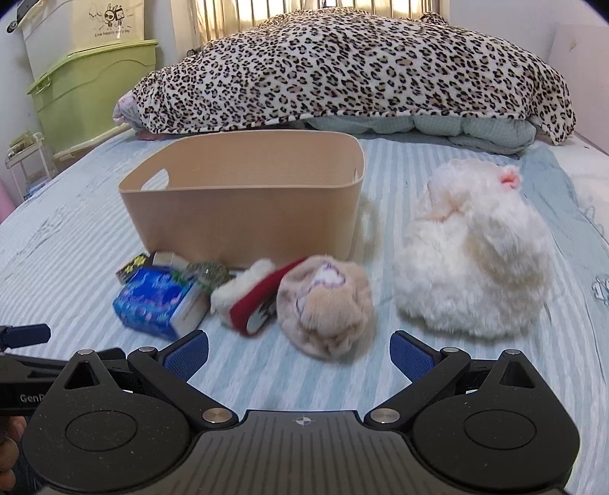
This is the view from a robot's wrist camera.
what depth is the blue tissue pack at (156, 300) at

257 mm

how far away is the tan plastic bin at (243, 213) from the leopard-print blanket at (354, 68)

571 mm

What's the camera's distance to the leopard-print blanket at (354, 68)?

577 mm

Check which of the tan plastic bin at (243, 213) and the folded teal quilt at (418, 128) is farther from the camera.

the folded teal quilt

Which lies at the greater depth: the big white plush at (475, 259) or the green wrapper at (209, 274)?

the green wrapper

